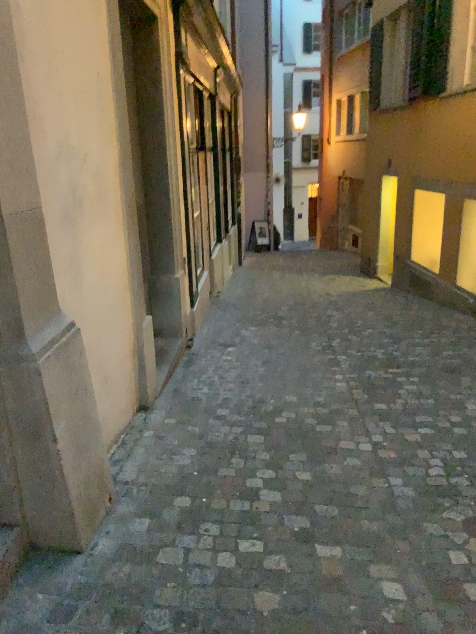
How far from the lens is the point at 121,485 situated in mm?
2447

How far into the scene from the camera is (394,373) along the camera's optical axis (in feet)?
13.6

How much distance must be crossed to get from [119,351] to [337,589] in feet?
5.72

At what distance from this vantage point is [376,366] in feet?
14.2

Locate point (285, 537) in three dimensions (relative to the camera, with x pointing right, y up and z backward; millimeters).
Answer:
(193, -911, -2092)

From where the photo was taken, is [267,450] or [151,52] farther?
[151,52]

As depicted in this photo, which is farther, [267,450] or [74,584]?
[267,450]

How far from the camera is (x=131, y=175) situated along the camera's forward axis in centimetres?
324

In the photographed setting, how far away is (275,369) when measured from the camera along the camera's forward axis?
13.9ft

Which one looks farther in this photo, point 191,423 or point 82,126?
point 191,423

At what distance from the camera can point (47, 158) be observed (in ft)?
6.88

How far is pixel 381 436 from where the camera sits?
121 inches

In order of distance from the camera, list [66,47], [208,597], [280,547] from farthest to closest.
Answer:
[66,47]
[280,547]
[208,597]

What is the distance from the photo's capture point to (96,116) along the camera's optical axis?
2604mm

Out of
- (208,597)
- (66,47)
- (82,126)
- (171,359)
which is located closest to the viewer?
(208,597)

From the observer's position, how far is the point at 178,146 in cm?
469

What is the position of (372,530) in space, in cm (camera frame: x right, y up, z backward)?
(56, -91, -216)

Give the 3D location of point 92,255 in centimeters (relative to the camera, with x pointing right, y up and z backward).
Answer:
(-71, 27, -257)

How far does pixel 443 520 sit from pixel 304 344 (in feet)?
9.20

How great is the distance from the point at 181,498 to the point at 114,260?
1346mm

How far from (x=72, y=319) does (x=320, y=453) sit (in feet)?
4.90

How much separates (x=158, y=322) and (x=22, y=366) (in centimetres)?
256

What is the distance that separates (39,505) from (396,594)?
132 cm
